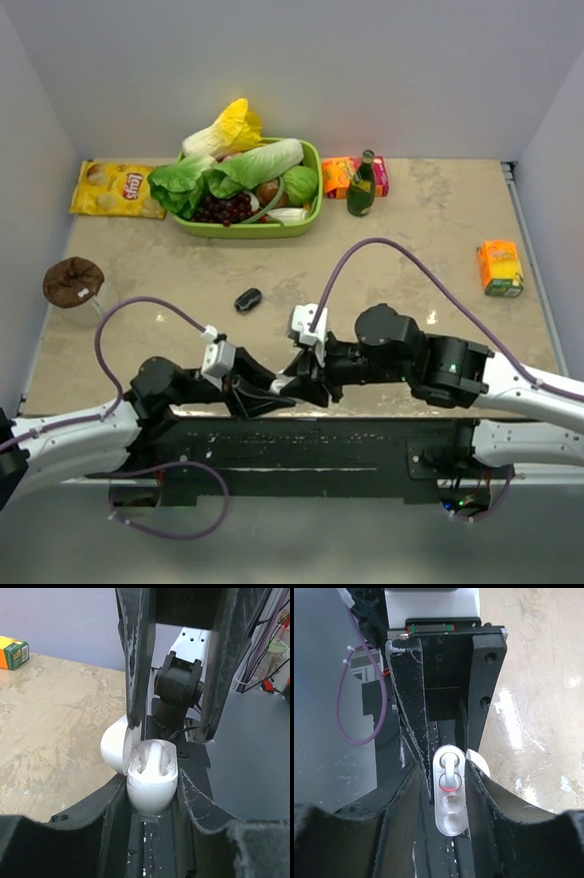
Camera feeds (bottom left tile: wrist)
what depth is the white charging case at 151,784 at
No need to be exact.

The range from the camera to the white charging case at 151,784 is 10 cm.

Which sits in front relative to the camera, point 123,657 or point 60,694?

Comparing how far point 123,657 and point 60,694 are from the camera, the nearer is point 60,694.

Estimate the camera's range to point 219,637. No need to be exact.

The camera sees point 219,637 at a depth of 9 cm.

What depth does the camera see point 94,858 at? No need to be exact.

Point 94,858 appears at a camera distance of 6 cm.

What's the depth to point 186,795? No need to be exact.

In camera coordinates, point 186,795 has a depth of 10 cm.

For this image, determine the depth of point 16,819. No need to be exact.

Relative to the camera, point 16,819 sits at a depth of 4 cm.

